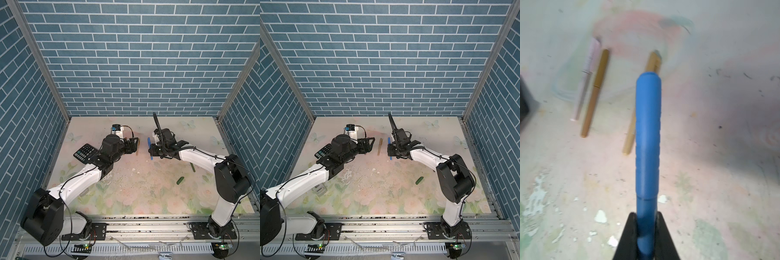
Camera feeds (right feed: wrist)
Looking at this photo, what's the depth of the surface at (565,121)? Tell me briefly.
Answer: About 265 mm.
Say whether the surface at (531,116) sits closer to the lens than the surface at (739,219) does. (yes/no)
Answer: no
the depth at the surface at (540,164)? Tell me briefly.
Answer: 273 mm from the camera.
